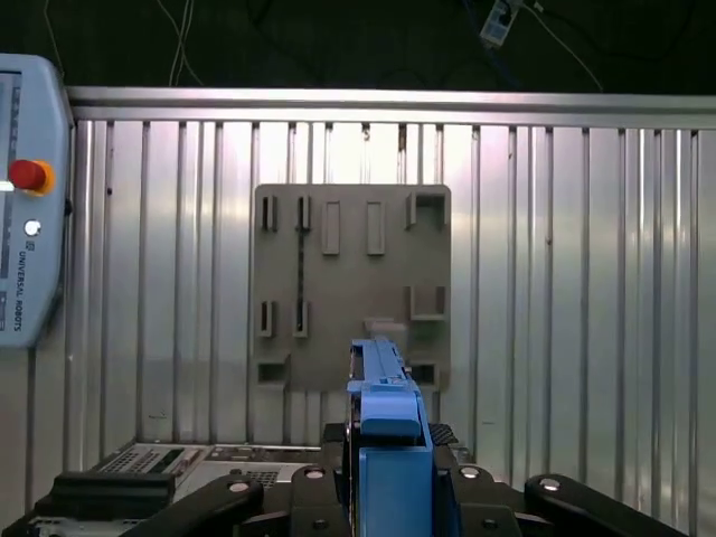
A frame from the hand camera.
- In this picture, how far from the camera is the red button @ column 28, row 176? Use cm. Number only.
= 42
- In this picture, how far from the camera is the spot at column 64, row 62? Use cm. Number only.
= 135
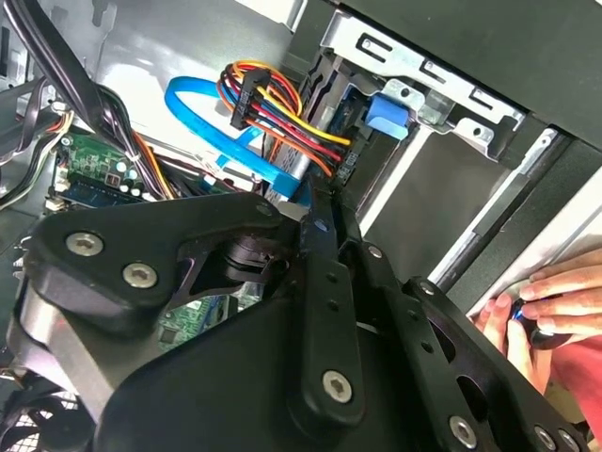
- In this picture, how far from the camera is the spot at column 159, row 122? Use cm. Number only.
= 30
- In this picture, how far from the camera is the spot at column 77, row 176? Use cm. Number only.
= 30
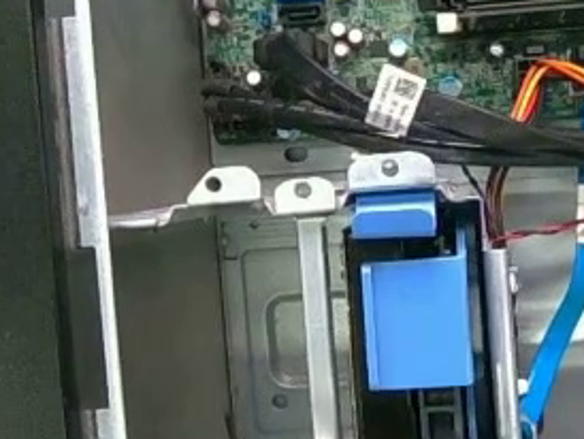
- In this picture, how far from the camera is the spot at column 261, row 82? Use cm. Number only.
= 30
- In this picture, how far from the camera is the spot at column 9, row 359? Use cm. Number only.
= 17
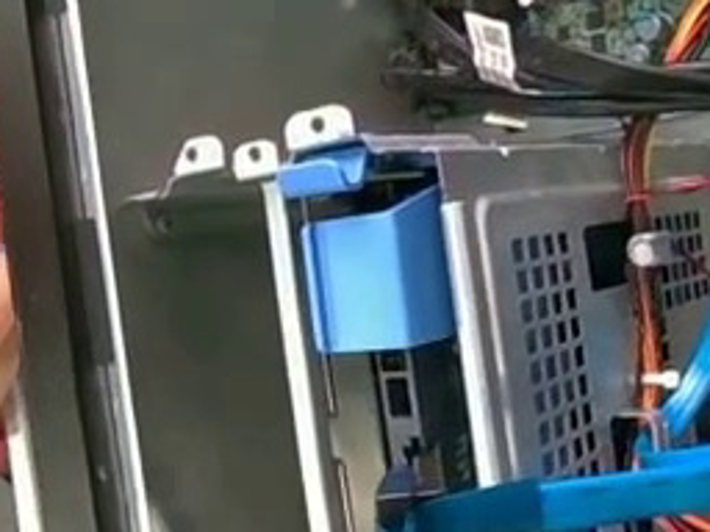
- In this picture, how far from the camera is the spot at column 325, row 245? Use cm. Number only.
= 22
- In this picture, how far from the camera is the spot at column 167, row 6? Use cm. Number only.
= 28
